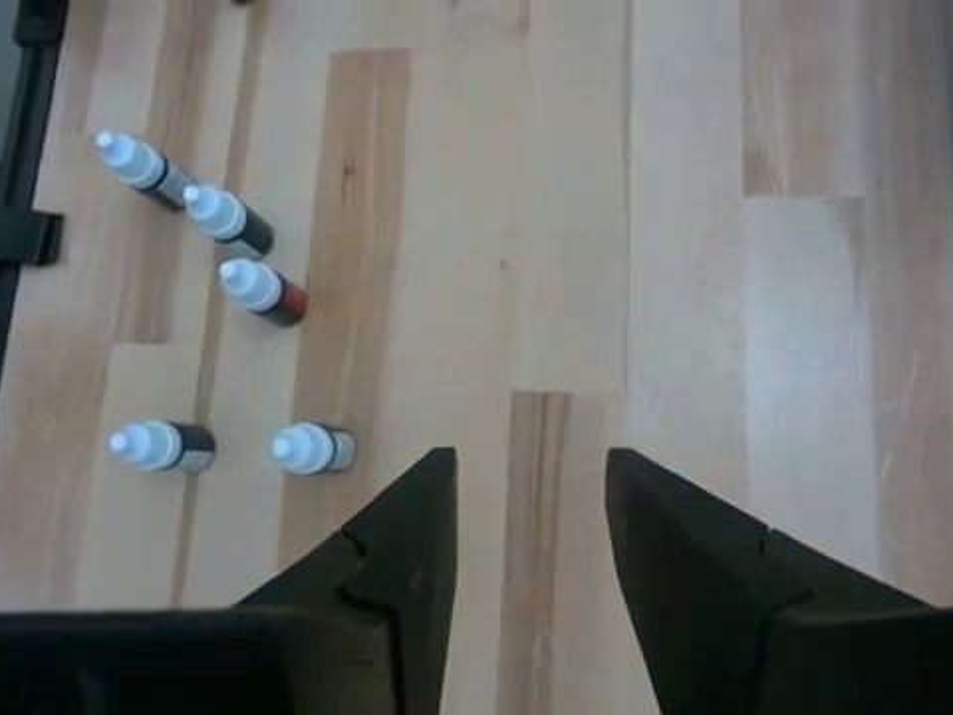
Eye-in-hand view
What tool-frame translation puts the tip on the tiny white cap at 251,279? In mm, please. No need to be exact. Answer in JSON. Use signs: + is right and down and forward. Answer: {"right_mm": -90, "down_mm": -1, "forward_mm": 133}
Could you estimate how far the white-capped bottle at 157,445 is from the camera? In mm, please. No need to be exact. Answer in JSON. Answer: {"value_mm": 233}
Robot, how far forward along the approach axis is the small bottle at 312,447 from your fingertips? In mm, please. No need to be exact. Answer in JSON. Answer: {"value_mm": 101}
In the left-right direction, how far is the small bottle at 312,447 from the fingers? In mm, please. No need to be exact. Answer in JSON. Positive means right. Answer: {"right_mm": -65}
